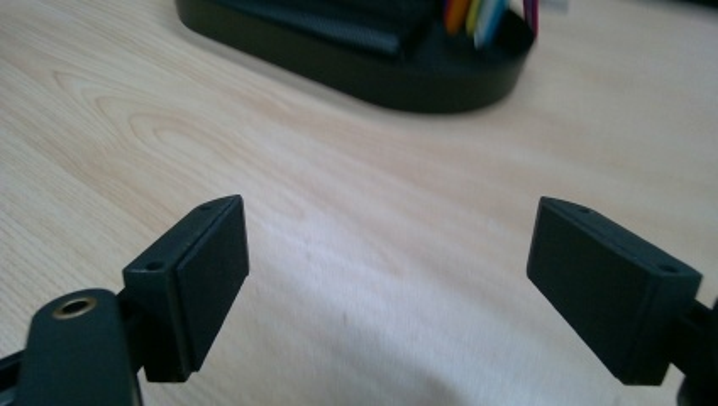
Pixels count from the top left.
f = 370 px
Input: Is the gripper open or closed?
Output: Open
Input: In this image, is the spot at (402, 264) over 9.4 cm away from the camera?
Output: yep
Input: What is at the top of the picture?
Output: A black desk organizer
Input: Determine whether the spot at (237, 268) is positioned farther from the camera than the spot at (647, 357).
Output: yep
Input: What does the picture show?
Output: Two dark gripper fingers reach over a light wood-grain surface, with a blurry black organizer holding some colourful items behind them.
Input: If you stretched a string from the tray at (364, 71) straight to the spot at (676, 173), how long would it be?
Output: 18.8 cm
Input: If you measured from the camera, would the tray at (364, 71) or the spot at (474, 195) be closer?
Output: the spot at (474, 195)
